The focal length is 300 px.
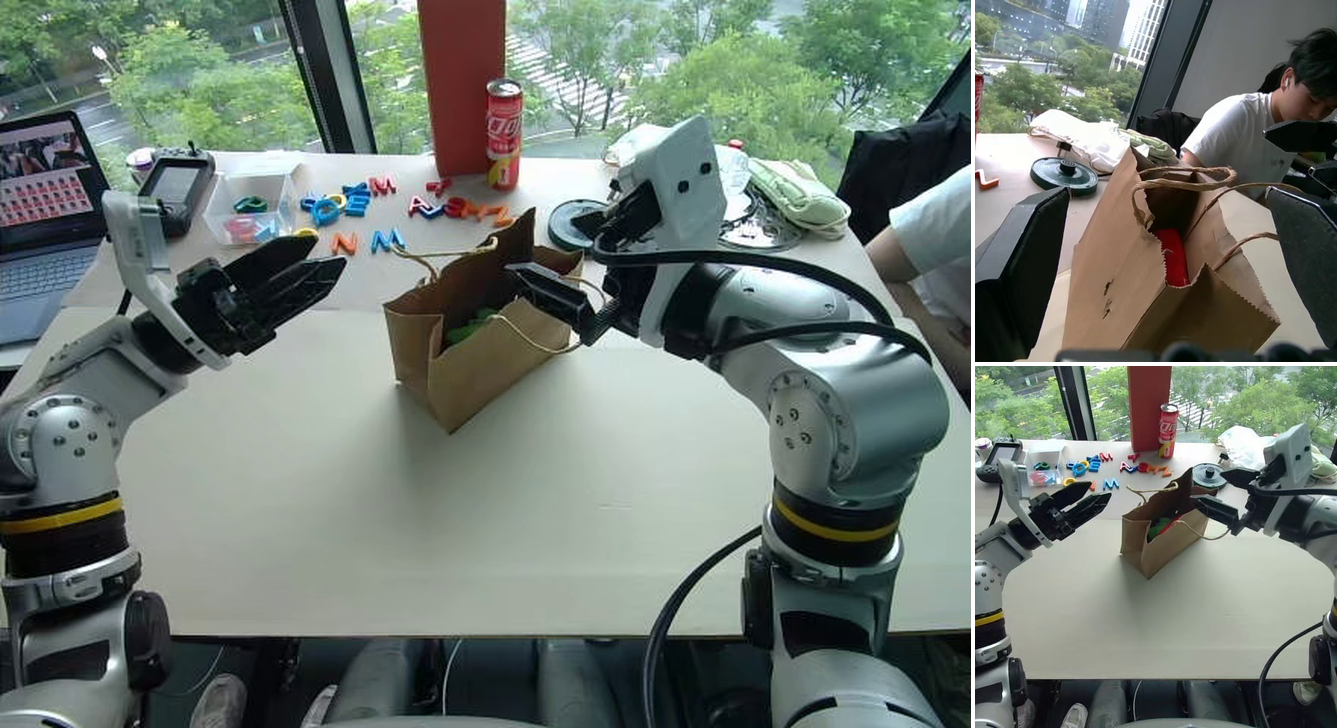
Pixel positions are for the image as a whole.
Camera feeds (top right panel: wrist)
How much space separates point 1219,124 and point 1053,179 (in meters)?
0.629

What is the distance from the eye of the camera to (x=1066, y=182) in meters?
0.466

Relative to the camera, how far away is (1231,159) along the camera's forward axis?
3.230ft

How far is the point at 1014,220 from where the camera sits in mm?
73

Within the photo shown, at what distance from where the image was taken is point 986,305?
5.9 cm

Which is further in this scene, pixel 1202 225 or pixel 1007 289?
pixel 1202 225

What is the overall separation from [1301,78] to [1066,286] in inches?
33.48

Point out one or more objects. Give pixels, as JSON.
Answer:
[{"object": "red chilli", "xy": [1172, 255]}]

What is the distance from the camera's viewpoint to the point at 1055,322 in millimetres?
248

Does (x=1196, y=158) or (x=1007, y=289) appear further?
(x=1196, y=158)

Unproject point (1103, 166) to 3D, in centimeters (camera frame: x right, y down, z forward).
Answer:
(-10.3, -2.9, 58.3)

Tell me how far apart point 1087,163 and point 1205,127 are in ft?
1.653

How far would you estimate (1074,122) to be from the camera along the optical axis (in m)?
0.651

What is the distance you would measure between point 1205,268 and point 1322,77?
2.879ft

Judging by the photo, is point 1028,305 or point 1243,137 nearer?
point 1028,305

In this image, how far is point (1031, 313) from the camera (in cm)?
7.0

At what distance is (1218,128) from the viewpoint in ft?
3.097

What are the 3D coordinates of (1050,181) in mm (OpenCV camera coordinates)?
(-163, 1, 456)
